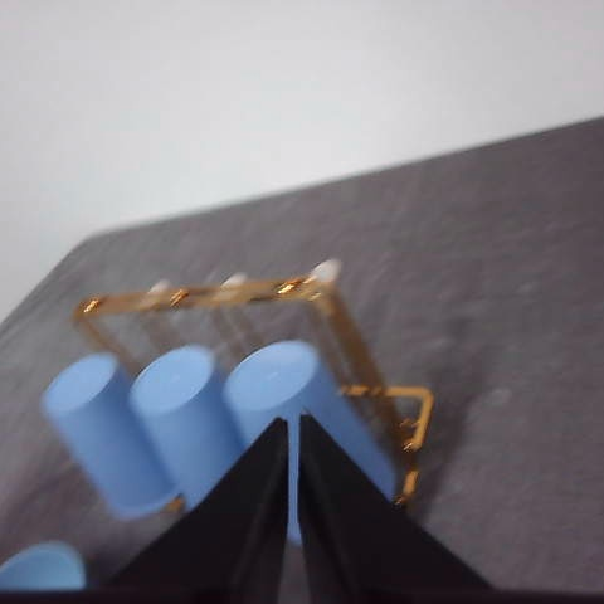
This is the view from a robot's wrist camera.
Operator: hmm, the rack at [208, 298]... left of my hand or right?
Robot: Left.
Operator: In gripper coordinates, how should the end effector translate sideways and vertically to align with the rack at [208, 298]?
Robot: 5.3 cm to the left, then 5.9 cm down.
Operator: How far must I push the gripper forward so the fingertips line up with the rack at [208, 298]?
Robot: 23.5 cm.
